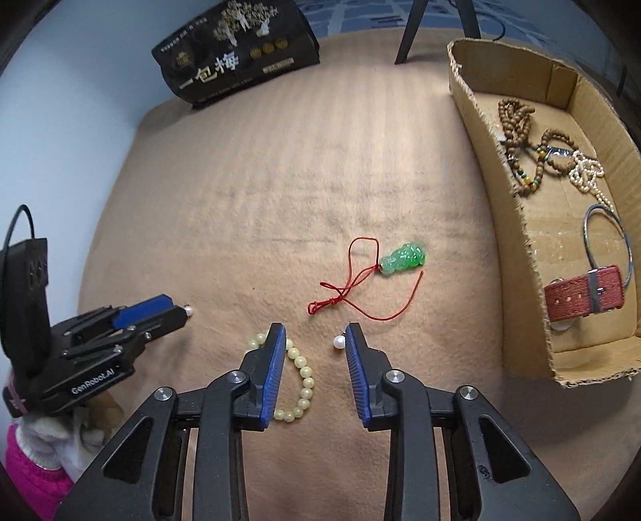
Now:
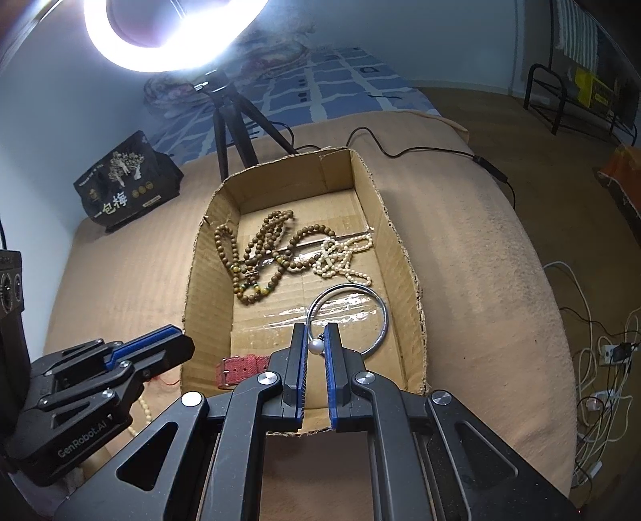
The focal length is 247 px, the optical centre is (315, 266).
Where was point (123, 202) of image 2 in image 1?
[232, 66]
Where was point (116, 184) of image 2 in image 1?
[224, 43]
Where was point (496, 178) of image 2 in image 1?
out of view
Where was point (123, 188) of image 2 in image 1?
[235, 48]
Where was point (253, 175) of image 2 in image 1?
[487, 50]
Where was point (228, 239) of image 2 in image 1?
hidden
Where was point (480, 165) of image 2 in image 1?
out of view
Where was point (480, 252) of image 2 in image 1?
out of view
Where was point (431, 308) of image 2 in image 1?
out of view
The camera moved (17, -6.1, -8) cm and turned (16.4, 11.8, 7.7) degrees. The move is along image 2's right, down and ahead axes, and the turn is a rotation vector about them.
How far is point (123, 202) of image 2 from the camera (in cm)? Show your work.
Same point in image 1: (232, 66)
Lens distortion: too large to triangulate
Depth ~ 36.5 cm
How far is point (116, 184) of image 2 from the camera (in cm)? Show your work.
Same point in image 1: (224, 43)
Lens distortion: too large to triangulate
Depth ~ 34.0 cm
